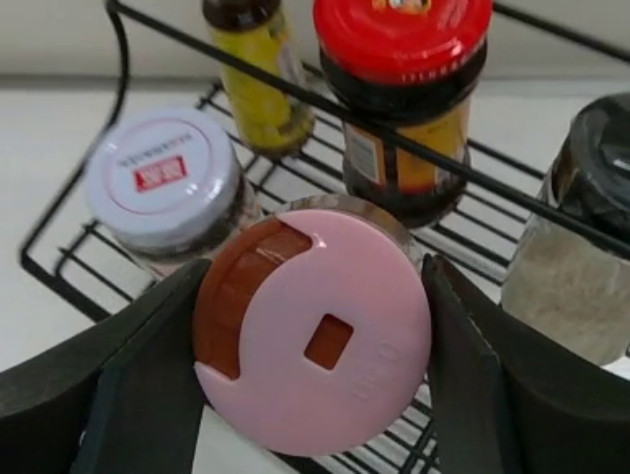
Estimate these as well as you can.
What's the camera depth reading for the surface at (304, 327), in inches?
5.0 inches.
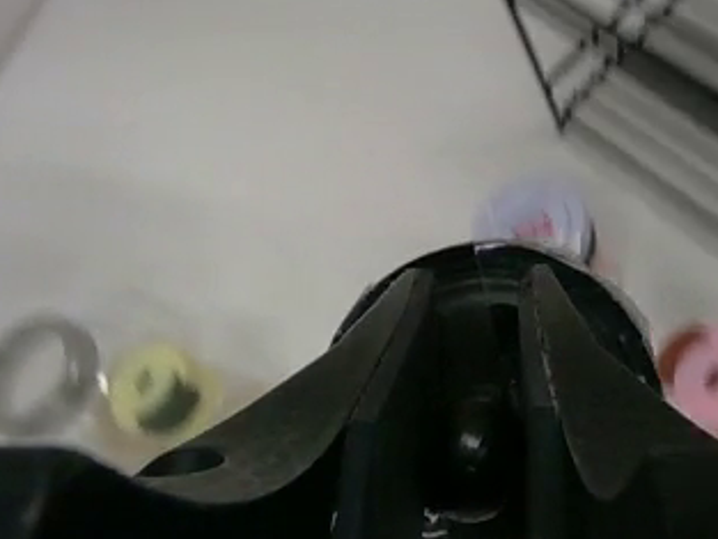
What's the camera depth reading for the surface at (356, 58), in inches?
26.9 inches.
